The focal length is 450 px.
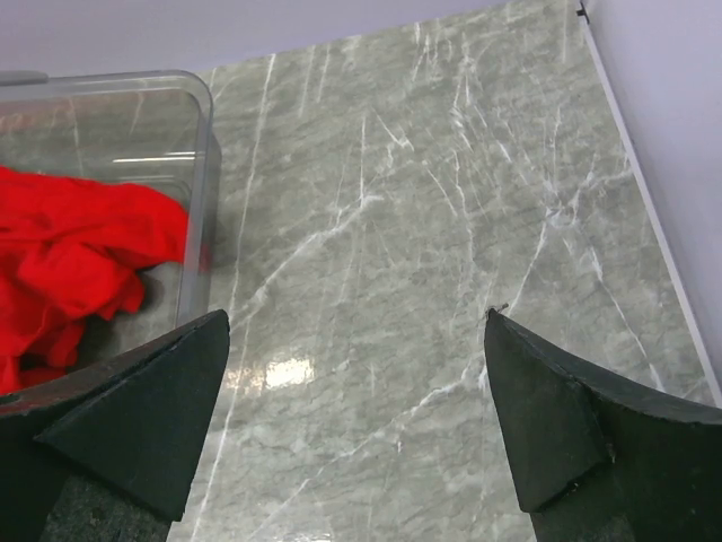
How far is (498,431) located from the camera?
37.0cm

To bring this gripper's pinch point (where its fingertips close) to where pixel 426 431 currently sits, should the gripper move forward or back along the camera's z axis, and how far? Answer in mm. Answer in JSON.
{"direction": "forward", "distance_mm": 227}

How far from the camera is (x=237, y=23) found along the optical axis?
17.68 inches

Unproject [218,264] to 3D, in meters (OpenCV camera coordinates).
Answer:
(-0.149, -0.004, 0.435)

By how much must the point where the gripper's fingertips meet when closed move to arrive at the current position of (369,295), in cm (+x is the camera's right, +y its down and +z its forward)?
(0.5, 0.6, 26.2)

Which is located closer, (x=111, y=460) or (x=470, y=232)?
(x=111, y=460)

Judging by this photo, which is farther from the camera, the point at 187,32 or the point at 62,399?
the point at 187,32

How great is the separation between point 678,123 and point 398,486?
390mm

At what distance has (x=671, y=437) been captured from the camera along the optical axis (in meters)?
0.06

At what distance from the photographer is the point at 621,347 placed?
37.6 cm

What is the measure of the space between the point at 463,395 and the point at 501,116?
272 mm

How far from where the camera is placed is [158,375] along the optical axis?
102 millimetres

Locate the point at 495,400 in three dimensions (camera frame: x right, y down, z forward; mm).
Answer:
(39, 41, 137)

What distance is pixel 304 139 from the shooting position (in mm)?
460

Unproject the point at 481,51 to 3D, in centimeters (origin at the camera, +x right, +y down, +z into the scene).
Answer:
(11.7, -22.8, 46.3)

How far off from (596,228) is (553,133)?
0.337ft

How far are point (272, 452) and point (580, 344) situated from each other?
283mm

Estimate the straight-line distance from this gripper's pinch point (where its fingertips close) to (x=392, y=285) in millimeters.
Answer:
263

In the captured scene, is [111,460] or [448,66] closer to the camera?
[111,460]

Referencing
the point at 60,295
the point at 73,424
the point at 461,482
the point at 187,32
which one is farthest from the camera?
the point at 187,32

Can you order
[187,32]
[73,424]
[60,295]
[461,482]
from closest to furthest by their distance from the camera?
[73,424], [461,482], [60,295], [187,32]

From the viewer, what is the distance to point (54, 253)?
413 millimetres

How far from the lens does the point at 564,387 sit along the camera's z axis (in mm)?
87

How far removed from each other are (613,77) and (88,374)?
0.51 m

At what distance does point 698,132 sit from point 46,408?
447 millimetres

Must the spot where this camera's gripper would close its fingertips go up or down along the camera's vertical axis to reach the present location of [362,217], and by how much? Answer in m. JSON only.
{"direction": "up", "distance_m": 0.068}

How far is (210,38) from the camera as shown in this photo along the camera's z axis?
0.46 m
